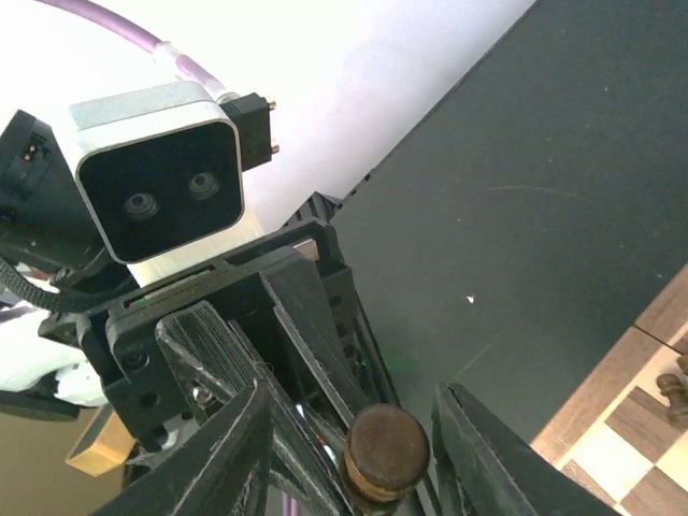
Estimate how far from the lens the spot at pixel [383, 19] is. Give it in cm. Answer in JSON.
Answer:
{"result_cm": 51.6}
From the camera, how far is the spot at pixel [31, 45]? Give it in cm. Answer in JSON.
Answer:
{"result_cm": 44.0}
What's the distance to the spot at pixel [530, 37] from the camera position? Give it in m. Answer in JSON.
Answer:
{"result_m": 0.462}
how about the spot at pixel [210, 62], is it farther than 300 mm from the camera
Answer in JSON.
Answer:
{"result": true}
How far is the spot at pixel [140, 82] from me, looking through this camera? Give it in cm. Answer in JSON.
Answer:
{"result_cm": 48.7}
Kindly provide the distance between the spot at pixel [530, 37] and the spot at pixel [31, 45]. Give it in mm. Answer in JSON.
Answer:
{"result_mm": 538}
